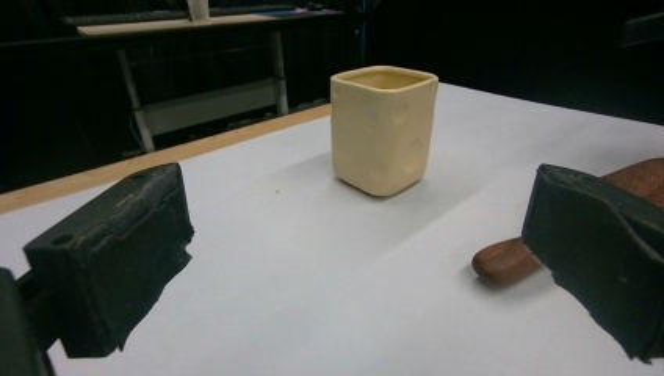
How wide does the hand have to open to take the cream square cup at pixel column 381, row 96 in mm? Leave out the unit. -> 98
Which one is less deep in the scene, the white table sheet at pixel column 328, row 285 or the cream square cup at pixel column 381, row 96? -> white table sheet
